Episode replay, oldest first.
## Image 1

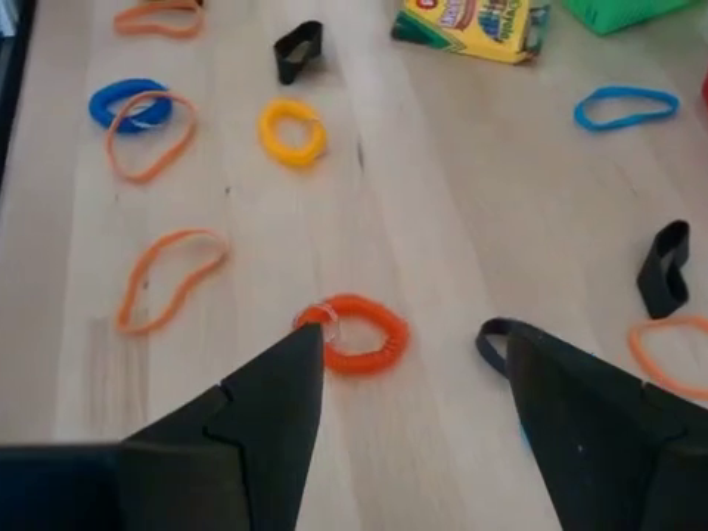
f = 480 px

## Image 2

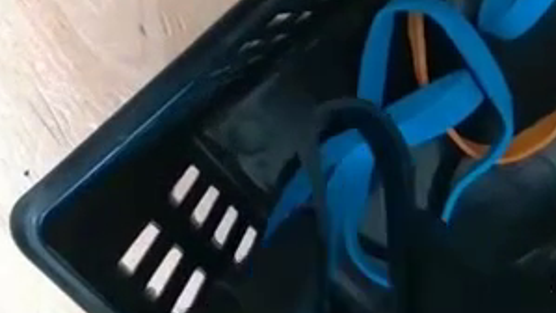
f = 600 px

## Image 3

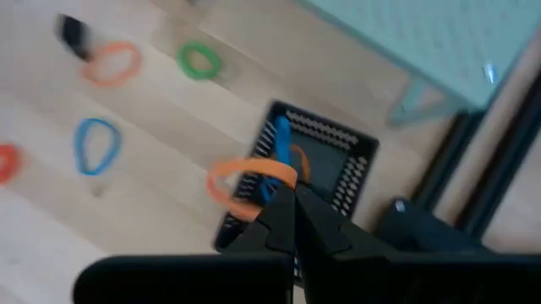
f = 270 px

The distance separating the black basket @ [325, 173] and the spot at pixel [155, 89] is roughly 8.9 inches.
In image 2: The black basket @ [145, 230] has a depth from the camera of 4.9 inches.
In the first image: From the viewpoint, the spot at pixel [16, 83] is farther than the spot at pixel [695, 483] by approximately 12.5 inches.
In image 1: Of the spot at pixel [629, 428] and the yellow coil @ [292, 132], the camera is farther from the yellow coil @ [292, 132].
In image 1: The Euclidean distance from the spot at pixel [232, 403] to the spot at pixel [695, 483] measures 2.3 inches.
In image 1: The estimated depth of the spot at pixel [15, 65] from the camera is 14.8 inches.
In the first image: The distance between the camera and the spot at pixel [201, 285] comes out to 10.9 inches.
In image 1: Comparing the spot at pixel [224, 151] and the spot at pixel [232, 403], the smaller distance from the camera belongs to the spot at pixel [232, 403].
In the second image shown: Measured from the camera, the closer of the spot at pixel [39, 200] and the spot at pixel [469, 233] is the spot at pixel [39, 200].
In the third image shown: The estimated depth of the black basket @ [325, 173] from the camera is 12.2 inches.
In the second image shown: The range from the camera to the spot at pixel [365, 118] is 4.7 inches.
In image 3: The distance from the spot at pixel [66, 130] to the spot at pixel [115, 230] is 5.3 inches.
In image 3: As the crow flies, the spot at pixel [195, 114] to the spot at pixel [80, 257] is 8.3 inches.
